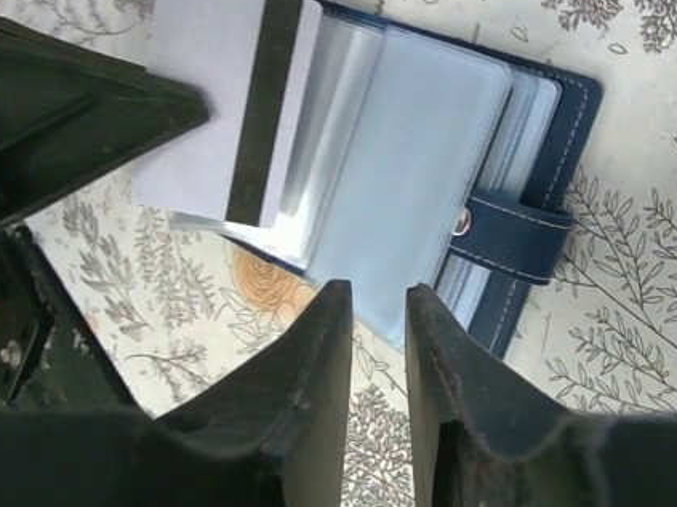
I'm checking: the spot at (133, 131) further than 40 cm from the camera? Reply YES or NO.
NO
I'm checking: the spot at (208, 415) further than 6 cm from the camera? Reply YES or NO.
YES
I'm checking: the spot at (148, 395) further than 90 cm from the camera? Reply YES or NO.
NO
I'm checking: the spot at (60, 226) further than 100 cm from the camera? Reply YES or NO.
NO
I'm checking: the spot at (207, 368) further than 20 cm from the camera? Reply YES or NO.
YES
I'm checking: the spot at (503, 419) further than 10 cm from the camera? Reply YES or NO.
NO
